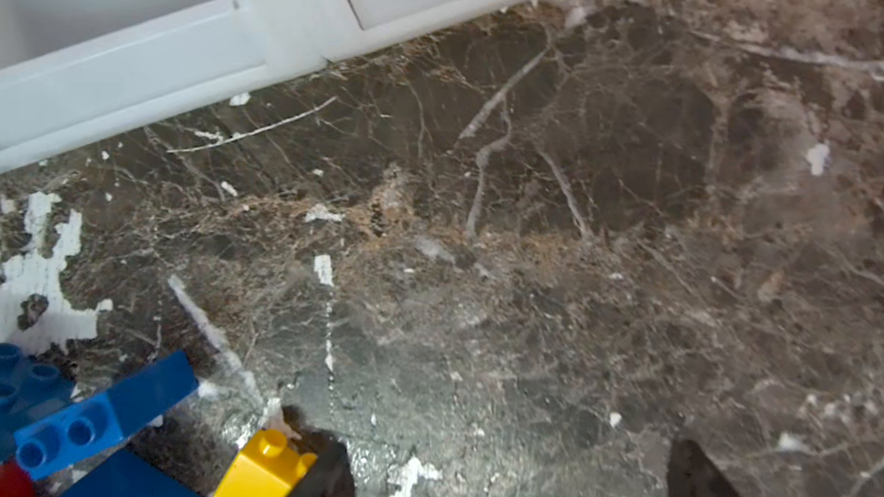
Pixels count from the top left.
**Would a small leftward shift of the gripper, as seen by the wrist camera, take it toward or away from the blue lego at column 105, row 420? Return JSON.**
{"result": "toward"}

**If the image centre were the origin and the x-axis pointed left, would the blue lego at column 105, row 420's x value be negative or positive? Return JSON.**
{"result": "positive"}

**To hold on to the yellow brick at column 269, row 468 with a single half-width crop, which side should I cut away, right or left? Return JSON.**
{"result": "right"}

